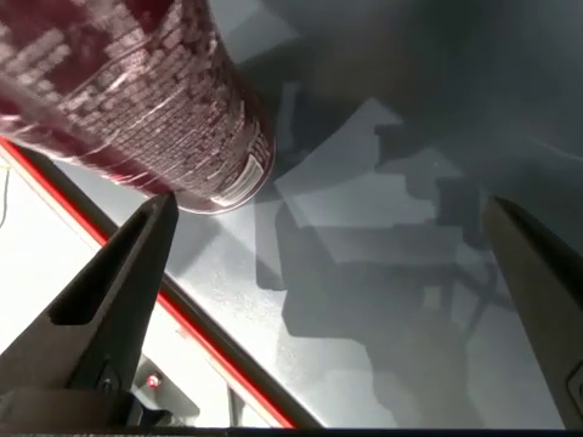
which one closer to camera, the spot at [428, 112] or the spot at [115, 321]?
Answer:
the spot at [115, 321]
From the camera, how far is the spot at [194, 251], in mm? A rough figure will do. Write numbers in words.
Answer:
two hundred eighteen millimetres
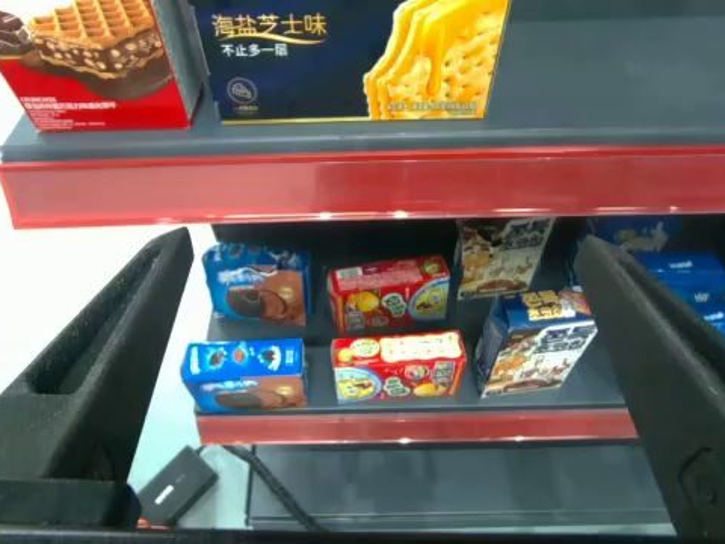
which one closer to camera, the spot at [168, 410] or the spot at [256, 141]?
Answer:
the spot at [256, 141]
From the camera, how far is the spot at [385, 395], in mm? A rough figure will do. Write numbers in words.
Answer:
six hundred seven millimetres
